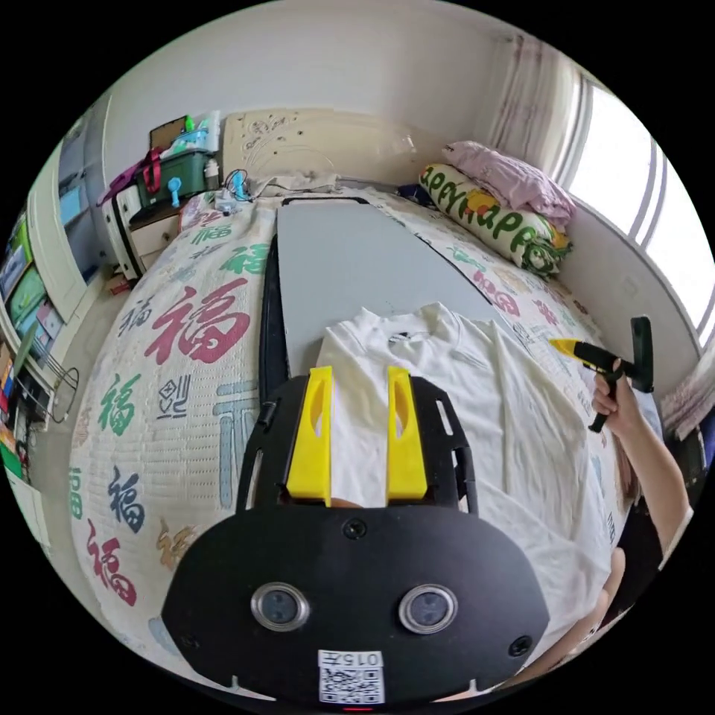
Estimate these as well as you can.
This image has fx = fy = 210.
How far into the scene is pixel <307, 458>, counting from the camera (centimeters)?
approximately 7.1 cm
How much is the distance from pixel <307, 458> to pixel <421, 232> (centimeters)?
approximately 90.4 cm
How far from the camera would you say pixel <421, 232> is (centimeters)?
approximately 72.4 cm
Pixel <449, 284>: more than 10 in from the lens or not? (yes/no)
yes
